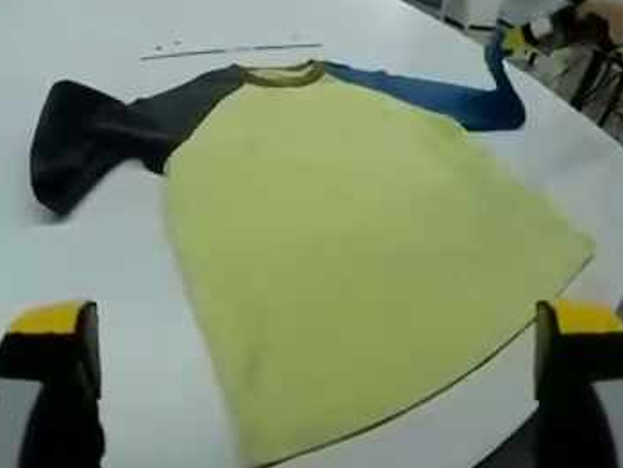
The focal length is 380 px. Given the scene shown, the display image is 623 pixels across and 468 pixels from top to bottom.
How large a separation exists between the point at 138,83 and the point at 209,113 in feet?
0.424

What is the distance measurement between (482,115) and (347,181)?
0.897 ft

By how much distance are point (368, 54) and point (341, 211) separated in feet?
1.261

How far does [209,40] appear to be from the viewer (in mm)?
524

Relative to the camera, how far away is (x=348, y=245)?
0.968 ft

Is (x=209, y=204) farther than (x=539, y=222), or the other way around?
(x=539, y=222)

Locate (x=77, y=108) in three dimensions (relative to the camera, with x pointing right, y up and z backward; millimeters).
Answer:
(-236, 113, -308)

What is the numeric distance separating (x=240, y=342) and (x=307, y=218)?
11.8 cm

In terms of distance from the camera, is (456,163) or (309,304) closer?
(309,304)

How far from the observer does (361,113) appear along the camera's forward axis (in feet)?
1.376

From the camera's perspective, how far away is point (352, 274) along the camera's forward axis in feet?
0.916

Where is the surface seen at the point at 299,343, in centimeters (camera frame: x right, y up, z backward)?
(-0.8, -7.2, -23.8)

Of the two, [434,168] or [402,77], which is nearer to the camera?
[434,168]

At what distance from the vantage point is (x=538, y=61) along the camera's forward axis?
241.9cm

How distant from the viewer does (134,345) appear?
0.218 m

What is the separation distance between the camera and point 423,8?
7.560 feet

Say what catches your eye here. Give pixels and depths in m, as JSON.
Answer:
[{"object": "yellow shirt", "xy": [352, 240], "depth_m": 0.299}]

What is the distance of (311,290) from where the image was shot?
26.6 cm
